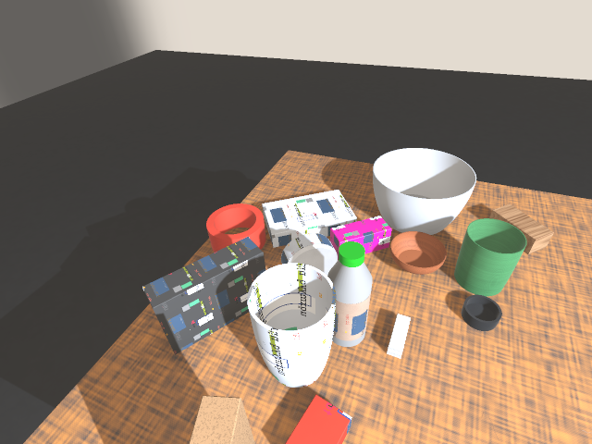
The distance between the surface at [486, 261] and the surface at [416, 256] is 12.1 centimeters.
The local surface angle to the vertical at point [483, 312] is 89 deg.
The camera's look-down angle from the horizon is 39 deg.
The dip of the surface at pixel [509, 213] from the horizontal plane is 1 deg.
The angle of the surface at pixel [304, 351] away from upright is 1 deg.
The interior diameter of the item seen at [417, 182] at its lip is 17.3 centimeters.
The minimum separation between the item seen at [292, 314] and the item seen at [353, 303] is 0.8 centimeters.
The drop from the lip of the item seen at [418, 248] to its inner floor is 2.8 centimeters.
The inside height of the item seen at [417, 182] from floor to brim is 9.5 centimeters.
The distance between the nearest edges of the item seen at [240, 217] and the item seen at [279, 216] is 0.7 centimeters.
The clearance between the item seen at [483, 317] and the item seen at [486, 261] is 1.6 centimeters.
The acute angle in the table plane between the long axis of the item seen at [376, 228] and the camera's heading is 73 deg.
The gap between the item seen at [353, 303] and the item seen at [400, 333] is 3.4 centimeters.
